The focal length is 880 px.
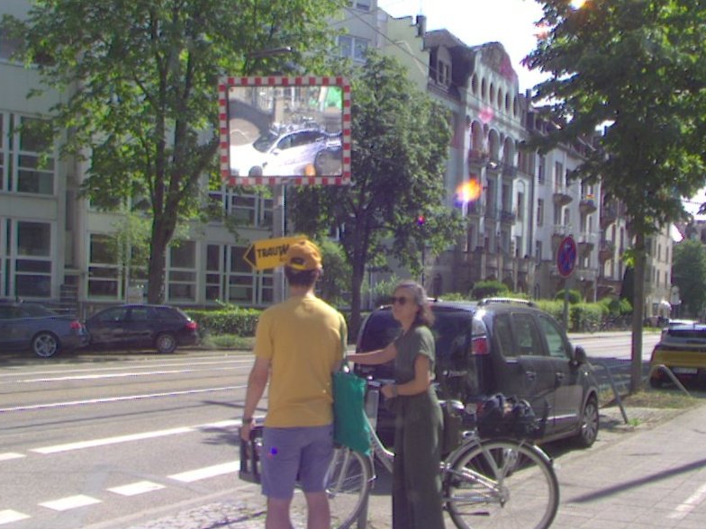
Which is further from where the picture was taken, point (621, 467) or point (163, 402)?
point (163, 402)

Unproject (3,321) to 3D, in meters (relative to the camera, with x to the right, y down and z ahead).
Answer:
(-8.97, 1.42, 22.48)

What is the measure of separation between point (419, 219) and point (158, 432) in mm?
32491

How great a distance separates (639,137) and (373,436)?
1173 centimetres

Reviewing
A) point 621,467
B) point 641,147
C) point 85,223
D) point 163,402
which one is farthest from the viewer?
point 85,223

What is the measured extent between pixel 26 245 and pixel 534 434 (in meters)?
34.8

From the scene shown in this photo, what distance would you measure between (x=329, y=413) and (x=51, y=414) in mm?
7835

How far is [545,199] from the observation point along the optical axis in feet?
256

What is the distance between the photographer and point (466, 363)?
26.6 ft

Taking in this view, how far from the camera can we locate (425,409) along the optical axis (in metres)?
5.15

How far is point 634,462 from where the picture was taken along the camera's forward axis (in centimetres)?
903

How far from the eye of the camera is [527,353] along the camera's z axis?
9.08 m

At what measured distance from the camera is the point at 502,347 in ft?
27.0

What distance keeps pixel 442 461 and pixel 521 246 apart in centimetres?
6936

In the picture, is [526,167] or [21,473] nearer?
[21,473]

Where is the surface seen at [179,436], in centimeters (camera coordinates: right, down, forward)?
(-201, 192, 1011)

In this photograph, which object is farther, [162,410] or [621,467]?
[162,410]

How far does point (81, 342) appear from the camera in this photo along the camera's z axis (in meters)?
22.9

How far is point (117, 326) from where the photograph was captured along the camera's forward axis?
2519 cm

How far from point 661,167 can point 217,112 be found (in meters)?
12.4

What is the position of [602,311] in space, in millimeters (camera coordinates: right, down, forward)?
(21902, 4016, 77719)

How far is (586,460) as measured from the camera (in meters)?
9.26

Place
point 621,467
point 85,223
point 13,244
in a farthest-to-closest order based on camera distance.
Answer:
point 85,223 > point 13,244 > point 621,467
